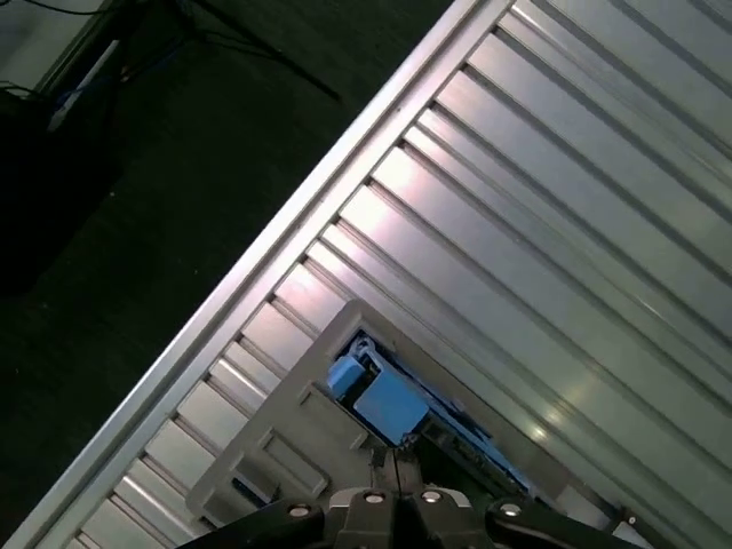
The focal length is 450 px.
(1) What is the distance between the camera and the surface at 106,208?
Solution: 115.3 centimetres
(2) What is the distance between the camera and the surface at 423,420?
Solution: 19.7 centimetres
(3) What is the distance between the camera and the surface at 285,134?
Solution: 115.7 centimetres
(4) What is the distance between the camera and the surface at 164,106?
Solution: 116.6 centimetres
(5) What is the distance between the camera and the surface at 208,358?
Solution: 35.2 centimetres
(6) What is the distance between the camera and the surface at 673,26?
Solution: 35.0 centimetres
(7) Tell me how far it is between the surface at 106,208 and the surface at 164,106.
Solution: 30.2 centimetres
